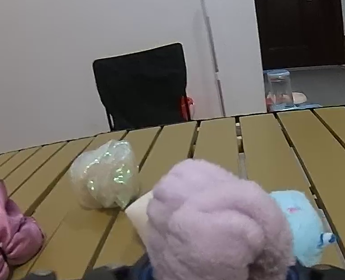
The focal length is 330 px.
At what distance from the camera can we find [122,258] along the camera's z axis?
229 mm

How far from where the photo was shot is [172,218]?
102 millimetres

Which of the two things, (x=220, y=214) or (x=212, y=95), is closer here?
(x=220, y=214)

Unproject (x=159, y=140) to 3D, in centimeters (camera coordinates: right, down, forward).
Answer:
(-2.0, 0.0, 47.5)

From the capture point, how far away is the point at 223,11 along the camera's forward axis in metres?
1.534

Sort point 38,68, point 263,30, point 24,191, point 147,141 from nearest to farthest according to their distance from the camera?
point 24,191 < point 147,141 < point 38,68 < point 263,30

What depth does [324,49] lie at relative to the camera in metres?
3.543

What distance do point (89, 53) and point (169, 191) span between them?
1.728m

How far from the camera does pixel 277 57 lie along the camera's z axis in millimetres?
3681

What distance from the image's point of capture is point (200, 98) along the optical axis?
1.698 meters

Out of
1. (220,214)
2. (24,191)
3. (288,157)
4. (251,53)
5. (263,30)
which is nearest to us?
(220,214)

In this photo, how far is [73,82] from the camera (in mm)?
1773

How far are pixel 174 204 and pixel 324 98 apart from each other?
2622 millimetres

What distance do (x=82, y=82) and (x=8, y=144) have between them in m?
0.699

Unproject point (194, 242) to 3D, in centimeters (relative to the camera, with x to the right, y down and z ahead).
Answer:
(0.6, 3.0, 9.4)

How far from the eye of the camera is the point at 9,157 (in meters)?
0.575

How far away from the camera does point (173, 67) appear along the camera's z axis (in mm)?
1204

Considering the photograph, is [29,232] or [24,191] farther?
[24,191]

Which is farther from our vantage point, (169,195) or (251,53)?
(251,53)

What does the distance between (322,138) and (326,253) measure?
213 mm

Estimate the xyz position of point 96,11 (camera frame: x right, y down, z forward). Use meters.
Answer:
(-0.412, -0.682, 1.628)

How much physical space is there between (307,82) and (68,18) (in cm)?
226.9

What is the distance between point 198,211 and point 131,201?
0.690 ft
